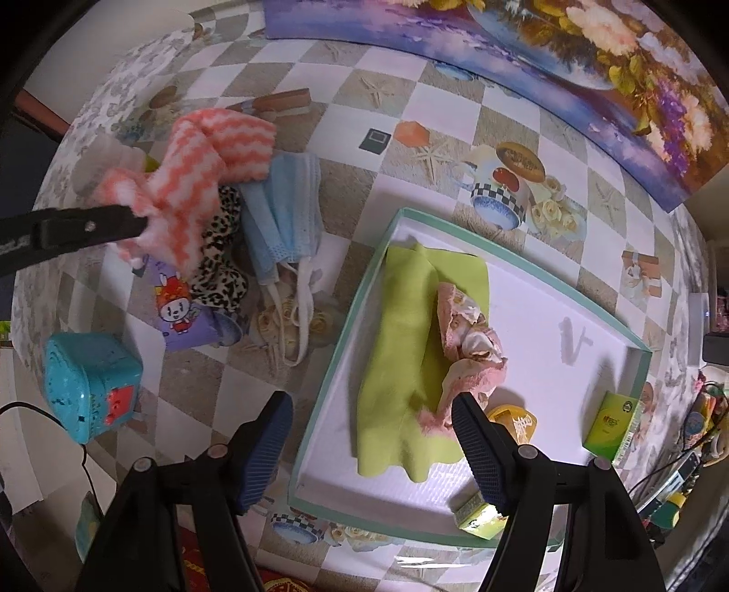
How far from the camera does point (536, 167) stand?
20.2 cm

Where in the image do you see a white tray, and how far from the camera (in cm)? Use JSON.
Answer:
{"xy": [570, 292], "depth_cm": 18.0}

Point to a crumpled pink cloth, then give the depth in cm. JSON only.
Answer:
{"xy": [469, 351], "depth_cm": 16.5}

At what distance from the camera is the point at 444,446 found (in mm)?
183

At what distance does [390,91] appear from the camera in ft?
0.657

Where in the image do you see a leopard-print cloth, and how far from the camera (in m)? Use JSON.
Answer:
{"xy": [219, 259], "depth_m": 0.164}

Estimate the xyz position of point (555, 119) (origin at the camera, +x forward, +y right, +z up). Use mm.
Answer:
(201, 211, 228)

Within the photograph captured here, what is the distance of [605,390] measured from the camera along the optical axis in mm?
204

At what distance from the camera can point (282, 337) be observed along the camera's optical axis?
20.3 cm

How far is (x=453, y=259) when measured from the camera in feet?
0.654

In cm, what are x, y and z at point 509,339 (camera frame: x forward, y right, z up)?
(20.2, 11.1, -1.5)

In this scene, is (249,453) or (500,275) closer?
(249,453)

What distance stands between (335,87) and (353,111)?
42 mm

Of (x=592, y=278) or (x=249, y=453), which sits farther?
(x=592, y=278)

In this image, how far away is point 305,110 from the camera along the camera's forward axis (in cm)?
20.1

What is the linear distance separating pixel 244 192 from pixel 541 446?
331 millimetres

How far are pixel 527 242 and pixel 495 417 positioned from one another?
0.146 metres

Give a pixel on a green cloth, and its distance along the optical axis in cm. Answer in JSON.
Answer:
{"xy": [402, 364], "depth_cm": 17.6}

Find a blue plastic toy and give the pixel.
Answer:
(91, 381)

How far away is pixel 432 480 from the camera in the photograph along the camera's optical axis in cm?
20.4

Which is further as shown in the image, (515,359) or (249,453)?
(515,359)

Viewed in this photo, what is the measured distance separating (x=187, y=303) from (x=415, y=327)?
174 mm
